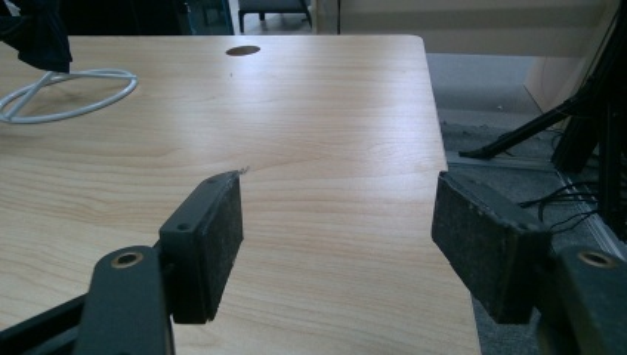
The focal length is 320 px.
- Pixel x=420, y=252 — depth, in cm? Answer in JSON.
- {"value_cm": 16.3}
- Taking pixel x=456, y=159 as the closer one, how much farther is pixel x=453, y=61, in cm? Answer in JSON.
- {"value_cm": 92.4}
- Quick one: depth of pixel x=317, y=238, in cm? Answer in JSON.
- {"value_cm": 17.4}
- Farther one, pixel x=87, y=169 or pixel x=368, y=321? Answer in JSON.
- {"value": "pixel x=87, y=169"}
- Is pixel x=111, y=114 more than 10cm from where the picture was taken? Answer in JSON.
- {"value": true}
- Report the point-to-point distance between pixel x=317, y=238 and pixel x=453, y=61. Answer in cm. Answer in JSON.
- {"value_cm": 249.7}
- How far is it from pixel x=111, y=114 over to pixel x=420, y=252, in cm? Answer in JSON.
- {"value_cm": 30.6}
